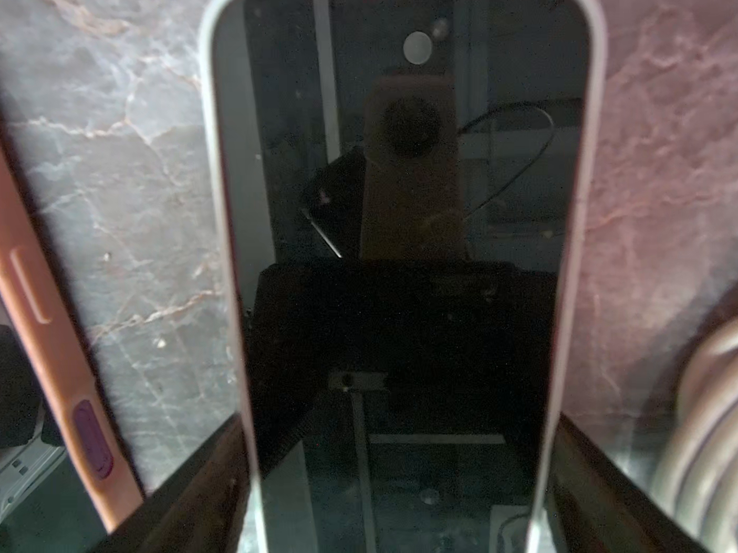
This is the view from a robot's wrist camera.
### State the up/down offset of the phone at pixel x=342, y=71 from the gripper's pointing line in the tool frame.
Up by 83 mm

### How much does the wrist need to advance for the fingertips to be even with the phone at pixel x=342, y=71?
15 mm

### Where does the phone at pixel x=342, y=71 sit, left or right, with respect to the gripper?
Left

